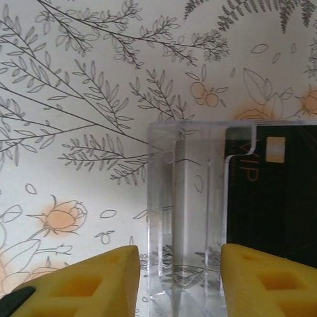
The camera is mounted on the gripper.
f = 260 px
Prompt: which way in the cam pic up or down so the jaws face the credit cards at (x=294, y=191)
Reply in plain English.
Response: In this camera frame, the fingers aim at the credit cards at (x=294, y=191) once they move up.

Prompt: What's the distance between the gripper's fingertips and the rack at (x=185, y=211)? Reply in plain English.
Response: Right now, the rack at (x=185, y=211) is 0.060 m from the gripper tips.

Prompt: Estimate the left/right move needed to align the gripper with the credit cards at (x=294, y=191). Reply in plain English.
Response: The left/right displacement of the credit cards at (x=294, y=191) relative to the tool tip is 0.046 m to the right.

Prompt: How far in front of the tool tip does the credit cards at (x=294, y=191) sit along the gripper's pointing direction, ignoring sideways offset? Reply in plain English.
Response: The forward offset of the credit cards at (x=294, y=191) from the gripper's fingertips along the approach axis is 0.018 m.

